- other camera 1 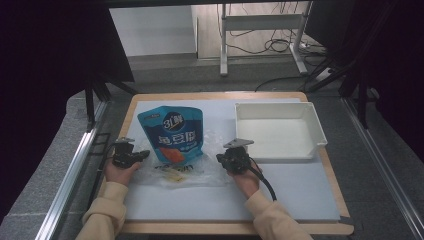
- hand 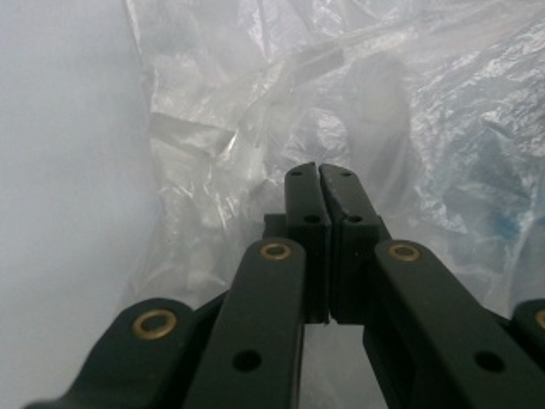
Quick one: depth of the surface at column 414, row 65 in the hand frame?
about 15 cm

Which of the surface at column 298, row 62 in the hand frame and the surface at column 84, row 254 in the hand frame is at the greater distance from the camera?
the surface at column 298, row 62 in the hand frame

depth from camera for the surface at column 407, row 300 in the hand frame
about 6 cm

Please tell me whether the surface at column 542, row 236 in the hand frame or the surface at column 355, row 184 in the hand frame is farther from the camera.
the surface at column 542, row 236 in the hand frame

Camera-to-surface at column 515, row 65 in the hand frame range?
about 16 cm

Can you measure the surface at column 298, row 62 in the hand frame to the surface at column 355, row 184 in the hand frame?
about 6 cm

